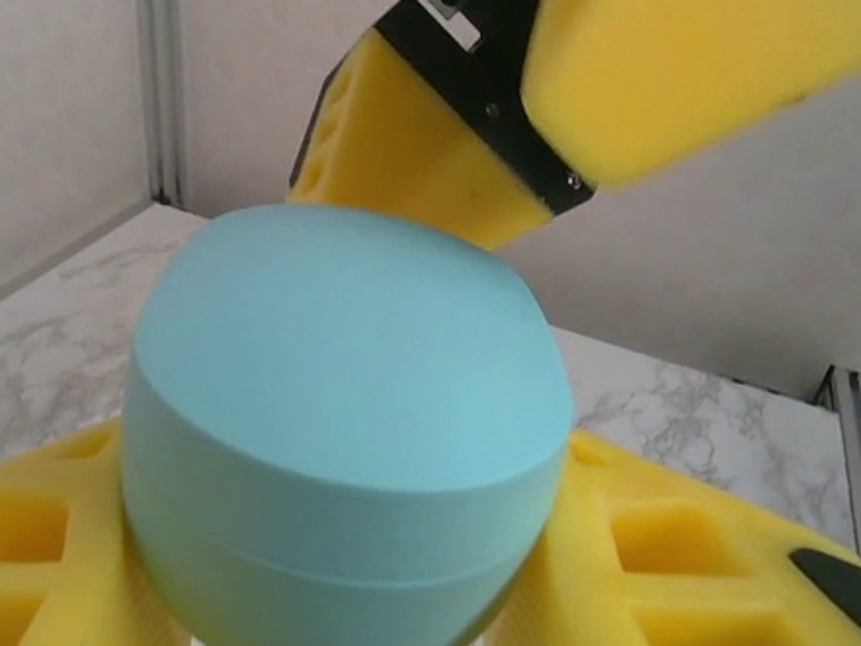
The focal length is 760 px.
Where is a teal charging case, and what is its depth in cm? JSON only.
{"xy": [348, 418], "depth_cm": 5.5}
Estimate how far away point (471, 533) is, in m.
0.056
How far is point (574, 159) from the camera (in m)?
0.082
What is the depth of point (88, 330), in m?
0.675
